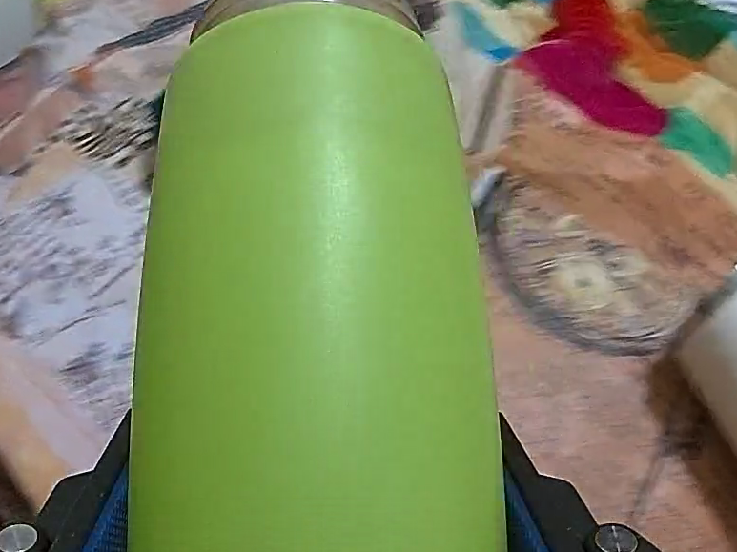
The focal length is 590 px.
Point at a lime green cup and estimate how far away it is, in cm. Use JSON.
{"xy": [317, 513], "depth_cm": 7.0}
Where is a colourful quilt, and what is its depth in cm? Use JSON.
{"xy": [624, 87], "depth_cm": 53.4}
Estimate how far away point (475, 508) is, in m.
0.075
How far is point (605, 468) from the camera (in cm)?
25.8
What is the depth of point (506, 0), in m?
0.655
